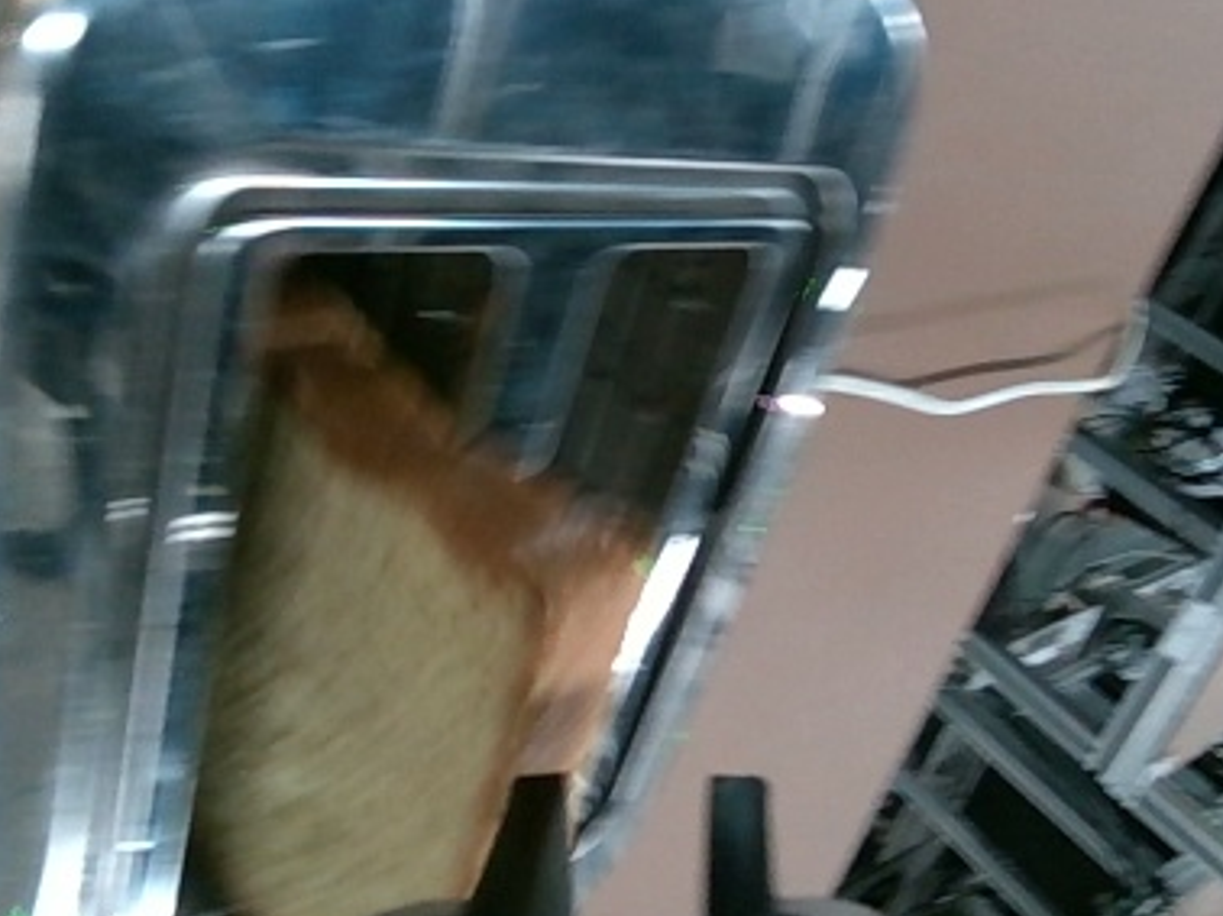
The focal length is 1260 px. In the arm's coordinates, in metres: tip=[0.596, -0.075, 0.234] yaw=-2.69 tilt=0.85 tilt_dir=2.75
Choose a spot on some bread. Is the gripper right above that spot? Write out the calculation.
Bread: pixel (376, 694)
Where the gripper would land: (570, 754)
Offset right in the image: about -0.018 m
Offset up in the image: about 0.005 m
Image right, in the arm's axes = (cos(yaw), sin(yaw)) = (cos(-2.69), sin(-2.69)) = (-0.900, -0.436)
Image up, in the arm's axes = (-sin(yaw), cos(yaw)) = (0.436, -0.900)
Move = offset right * image right + offset up * image up = -0.018 * (-0.900, -0.436) + 0.005 * (0.436, -0.900) = (0.018, 0.003) m
Target = tip + move = (0.596, -0.075) + (0.018, 0.003) = (0.614, -0.072) m
Length of the move = sqrt(0.018^2 + 0.003^2) = 0.018 m
Lined up (within 0.02 m)? 0.018 < 0.02, so yes
